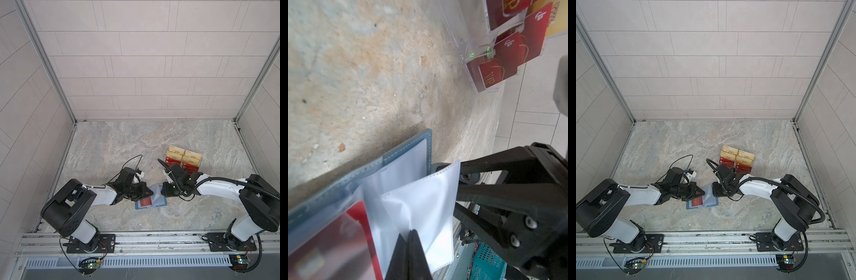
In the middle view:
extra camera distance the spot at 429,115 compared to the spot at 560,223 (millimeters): 47
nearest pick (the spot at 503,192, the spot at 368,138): spot at 368,138
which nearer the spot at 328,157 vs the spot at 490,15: spot at 328,157
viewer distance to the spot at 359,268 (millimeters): 79
